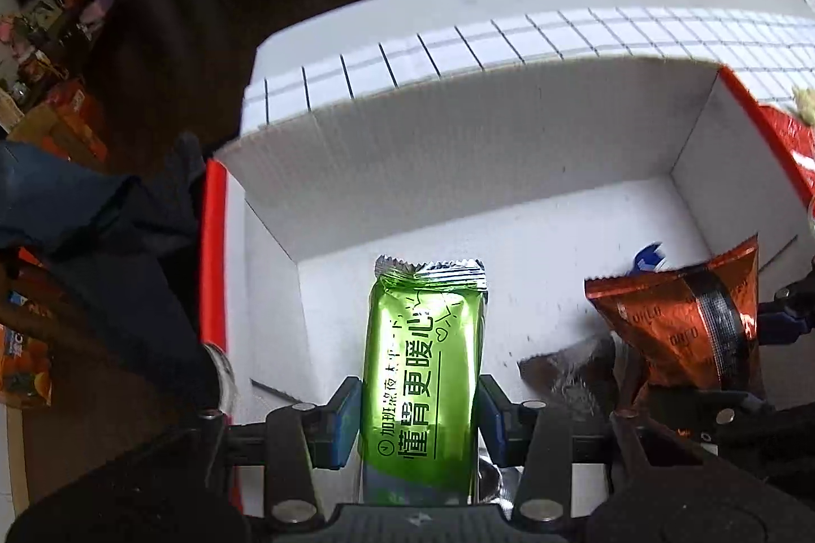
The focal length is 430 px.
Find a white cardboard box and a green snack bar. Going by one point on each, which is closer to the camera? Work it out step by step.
White cardboard box: at (480, 135), depth ≈ 20.5 cm
Green snack bar: at (426, 361), depth ≈ 14.8 cm
Compare the depths: 14.8 < 20.5
Closer to the camera: green snack bar
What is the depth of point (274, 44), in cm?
38.5
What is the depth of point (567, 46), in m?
0.331
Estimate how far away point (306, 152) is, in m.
0.190
